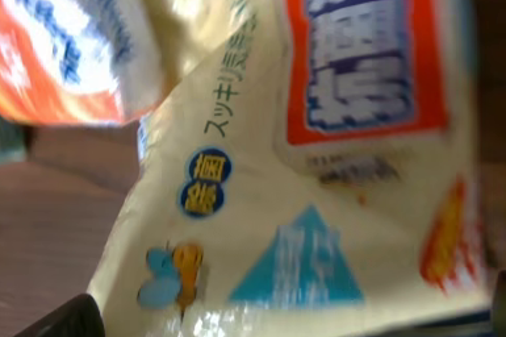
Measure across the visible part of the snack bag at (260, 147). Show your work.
Physical span ≈ 8.8 cm
Opposite edges: (144, 155), (474, 134)
Span in pixels = √((474 − 144)² + (155 − 134)²) = 331 px
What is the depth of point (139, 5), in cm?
12.6
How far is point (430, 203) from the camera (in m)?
0.099
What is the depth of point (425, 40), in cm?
9.8
